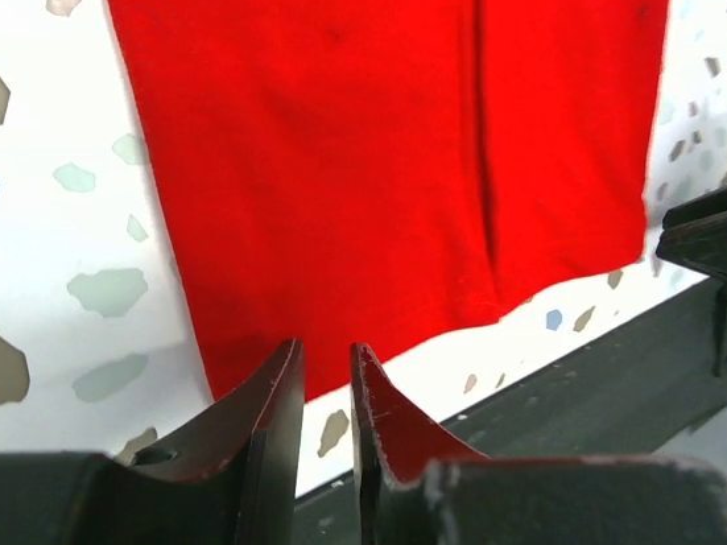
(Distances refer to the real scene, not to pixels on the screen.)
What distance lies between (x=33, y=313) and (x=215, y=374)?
0.177ft

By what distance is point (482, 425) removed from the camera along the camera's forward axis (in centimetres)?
24.8

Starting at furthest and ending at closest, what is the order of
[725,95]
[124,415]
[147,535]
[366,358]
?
[725,95] → [124,415] → [366,358] → [147,535]

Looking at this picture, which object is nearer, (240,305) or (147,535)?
(147,535)

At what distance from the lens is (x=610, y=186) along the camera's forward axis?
23.6 centimetres

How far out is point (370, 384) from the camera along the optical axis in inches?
4.16

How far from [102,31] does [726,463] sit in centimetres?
54.9

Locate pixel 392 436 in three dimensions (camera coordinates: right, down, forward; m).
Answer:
(0.005, 0.026, 0.081)

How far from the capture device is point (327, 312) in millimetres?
176

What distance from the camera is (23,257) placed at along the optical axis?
0.417 feet

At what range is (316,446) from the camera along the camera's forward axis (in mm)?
197

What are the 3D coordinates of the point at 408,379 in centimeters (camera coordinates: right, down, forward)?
(1.9, 4.4, 21.5)

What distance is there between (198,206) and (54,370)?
60mm

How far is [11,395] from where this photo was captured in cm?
13.4

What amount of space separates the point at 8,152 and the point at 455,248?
0.144m

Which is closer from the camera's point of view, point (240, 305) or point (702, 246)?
point (240, 305)

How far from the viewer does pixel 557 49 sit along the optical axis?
200mm

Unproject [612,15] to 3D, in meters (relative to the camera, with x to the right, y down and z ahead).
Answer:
(0.103, -0.106, 0.211)

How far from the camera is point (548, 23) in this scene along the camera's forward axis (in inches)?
7.62

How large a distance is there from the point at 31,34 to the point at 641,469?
5.60 inches

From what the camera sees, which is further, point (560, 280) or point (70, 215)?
point (560, 280)

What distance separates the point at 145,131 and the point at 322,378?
0.099 metres

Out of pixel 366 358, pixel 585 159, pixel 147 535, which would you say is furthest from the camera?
pixel 585 159
